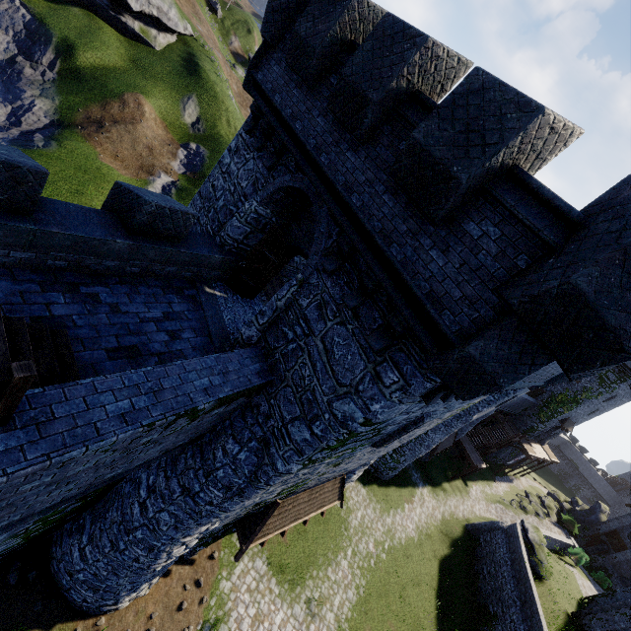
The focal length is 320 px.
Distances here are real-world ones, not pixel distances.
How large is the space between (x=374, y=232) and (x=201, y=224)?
7.18 m

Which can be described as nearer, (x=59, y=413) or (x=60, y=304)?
(x=59, y=413)

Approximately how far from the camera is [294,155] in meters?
7.60

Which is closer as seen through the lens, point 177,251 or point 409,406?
point 409,406

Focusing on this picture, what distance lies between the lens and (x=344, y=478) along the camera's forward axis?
14117 mm

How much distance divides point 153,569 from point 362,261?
35.9 ft

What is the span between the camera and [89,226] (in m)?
6.35

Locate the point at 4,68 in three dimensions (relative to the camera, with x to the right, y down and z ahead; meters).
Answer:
(-27.16, -21.56, 27.55)

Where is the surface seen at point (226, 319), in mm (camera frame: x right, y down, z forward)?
(-2585, 129, 9141)

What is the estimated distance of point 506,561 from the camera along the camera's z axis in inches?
937

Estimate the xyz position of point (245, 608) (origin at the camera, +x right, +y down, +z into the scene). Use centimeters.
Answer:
(-296, 1247, 1341)

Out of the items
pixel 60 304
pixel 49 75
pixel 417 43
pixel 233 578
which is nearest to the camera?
pixel 417 43

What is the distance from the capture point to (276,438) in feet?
23.0

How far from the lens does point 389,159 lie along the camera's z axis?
5.79 m

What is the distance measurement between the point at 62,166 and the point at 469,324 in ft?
102

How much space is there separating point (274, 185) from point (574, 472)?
90.9m

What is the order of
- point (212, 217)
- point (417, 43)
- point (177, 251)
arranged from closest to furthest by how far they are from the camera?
point (417, 43)
point (177, 251)
point (212, 217)

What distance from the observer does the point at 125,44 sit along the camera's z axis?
34.1 metres

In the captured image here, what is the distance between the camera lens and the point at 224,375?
6406 mm

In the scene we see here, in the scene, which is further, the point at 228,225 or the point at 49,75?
the point at 49,75

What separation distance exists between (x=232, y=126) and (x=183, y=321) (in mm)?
40983

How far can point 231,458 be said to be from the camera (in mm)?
7305

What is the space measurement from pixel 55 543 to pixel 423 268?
13.8 m
